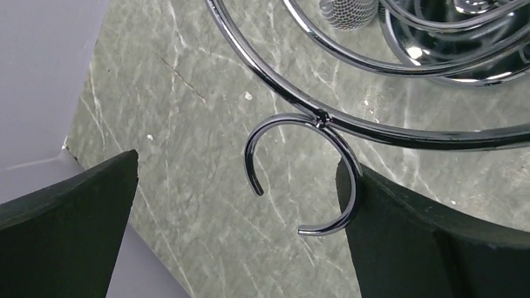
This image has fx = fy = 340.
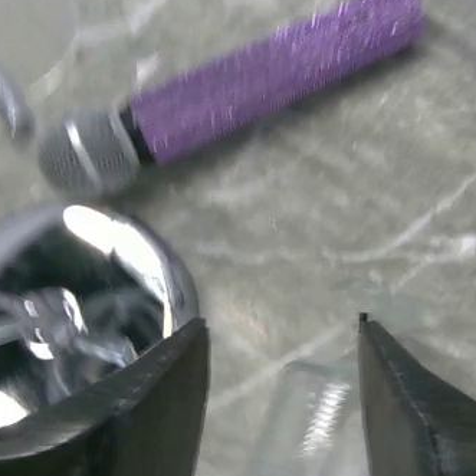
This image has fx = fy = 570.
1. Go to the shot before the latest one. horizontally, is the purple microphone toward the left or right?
Right.
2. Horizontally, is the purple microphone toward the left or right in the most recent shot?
Left.
